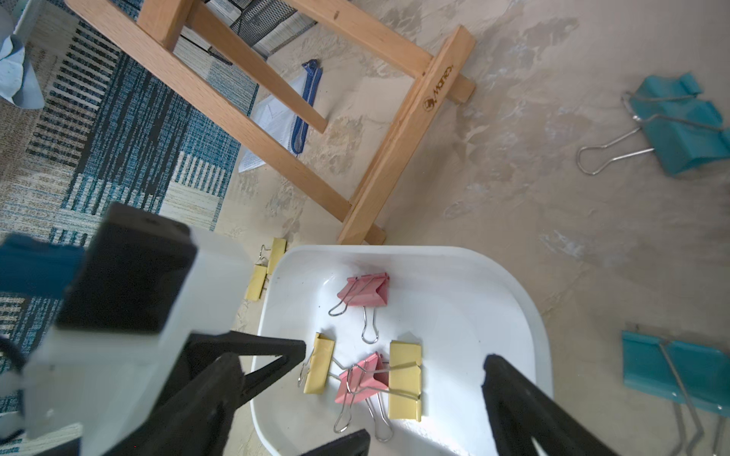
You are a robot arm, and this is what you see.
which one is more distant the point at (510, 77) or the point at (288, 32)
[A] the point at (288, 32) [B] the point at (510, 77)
A
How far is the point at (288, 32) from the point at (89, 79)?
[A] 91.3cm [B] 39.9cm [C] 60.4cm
B
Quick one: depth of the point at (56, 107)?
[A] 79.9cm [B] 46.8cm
B
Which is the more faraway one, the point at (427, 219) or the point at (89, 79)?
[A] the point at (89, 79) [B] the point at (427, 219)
A
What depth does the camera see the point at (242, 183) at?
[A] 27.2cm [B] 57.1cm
B
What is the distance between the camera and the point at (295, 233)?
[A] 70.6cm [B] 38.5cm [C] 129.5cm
B
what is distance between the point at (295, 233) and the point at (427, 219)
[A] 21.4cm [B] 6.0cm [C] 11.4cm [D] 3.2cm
A
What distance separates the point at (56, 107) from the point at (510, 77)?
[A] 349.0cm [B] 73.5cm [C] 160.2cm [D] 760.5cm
B
